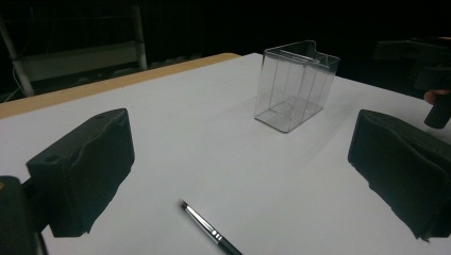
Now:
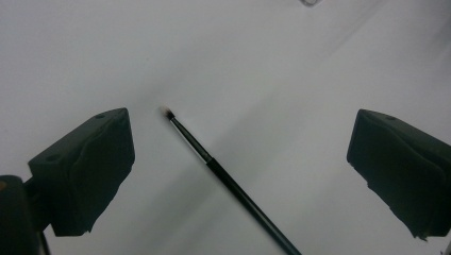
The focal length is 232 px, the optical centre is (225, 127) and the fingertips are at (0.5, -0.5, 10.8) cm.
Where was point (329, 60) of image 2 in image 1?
[311, 162]
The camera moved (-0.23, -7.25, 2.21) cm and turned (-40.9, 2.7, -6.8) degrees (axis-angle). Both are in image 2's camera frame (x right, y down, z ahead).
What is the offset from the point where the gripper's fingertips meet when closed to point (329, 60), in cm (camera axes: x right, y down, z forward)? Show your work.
Same point in image 1: (311, 162)
Lens distortion: small
Without the rotation = (311, 162) rotated by (40.9, -2.7, 6.8) degrees = (316, -6)
Disparity in y = -6 - 60 = -66 px
Pixels from centre = -6 - 127 = -133 px
Depth = (focal length * move down - pixels from centre * move ahead) / disparity = (232 * (-7.25) - (-133) * 2.21) / (-66) = (-1682 - (-293.93)) / (-66) = -1388.07 / (-66) = 21.0 cm
Right of the camera = (x - centre x) * depth / focal length = (329 - 225) * 21.0 / 232 = 9.4 cm
Down from the camera = (y - centre y) * depth / focal length = (60 - 127) * 21.0 / 232 = -6.1 cm
Offset = (right, down, depth) - fingertips = (9.4, -6.1, 21.0) - (0.5, -0.5, 10.8) = (8.9, -5.6, 10.2) cm
Would closing now pinch that exact spot? no
